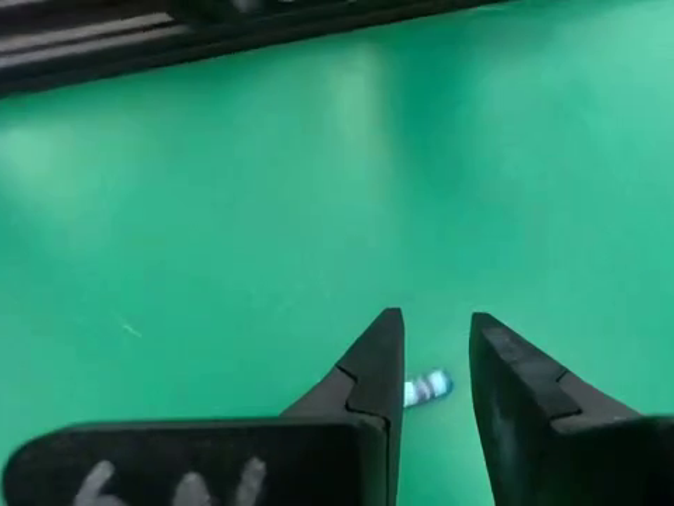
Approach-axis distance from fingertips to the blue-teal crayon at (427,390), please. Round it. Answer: About 0.05 m.
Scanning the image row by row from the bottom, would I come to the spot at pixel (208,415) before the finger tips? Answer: Yes.
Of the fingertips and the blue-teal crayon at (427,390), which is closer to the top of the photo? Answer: The fingertips.
